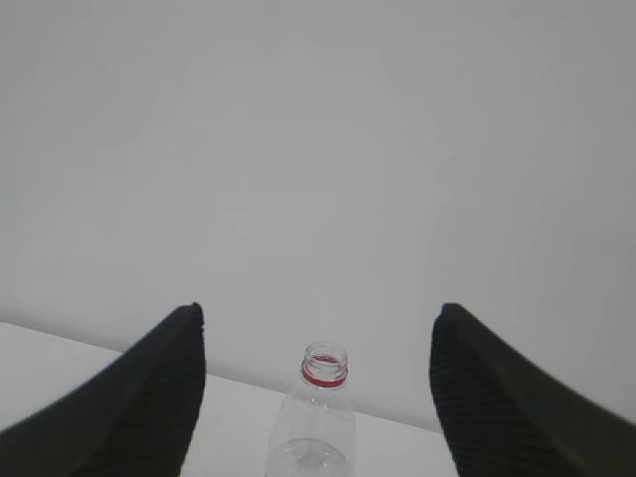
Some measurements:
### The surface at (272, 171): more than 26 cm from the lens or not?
yes

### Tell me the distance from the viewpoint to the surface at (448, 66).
approximately 47.9 cm

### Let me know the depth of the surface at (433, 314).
approximately 56.9 cm

